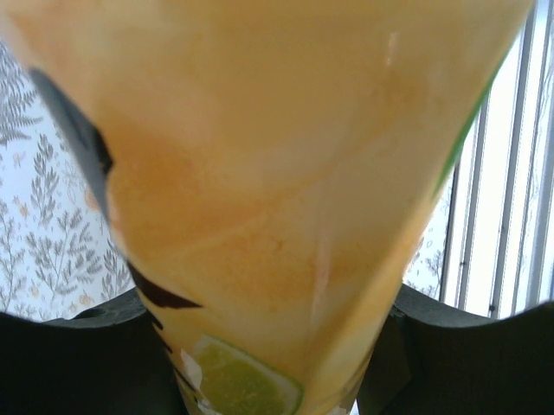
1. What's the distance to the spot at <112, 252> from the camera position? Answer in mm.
approximately 381 millimetres
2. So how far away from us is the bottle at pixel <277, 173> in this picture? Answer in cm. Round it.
approximately 5 centimetres
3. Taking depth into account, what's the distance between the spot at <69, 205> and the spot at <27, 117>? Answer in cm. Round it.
approximately 12 centimetres
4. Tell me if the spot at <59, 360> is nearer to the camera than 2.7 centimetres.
no
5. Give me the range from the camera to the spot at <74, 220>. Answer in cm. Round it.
approximately 39 centimetres
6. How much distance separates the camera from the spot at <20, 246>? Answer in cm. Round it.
approximately 40 centimetres
